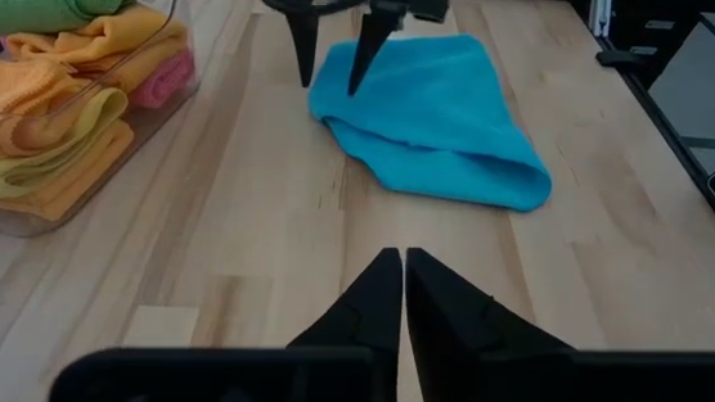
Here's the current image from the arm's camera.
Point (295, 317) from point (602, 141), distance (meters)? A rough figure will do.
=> 0.35 meters.
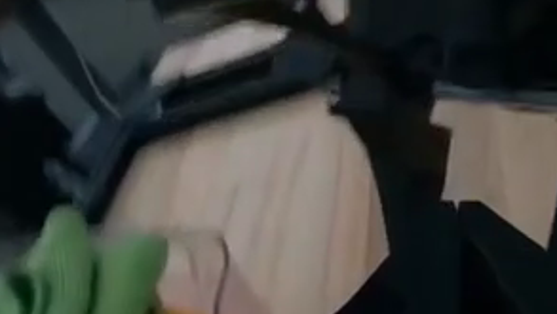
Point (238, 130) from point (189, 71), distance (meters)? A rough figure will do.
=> 0.14 meters.
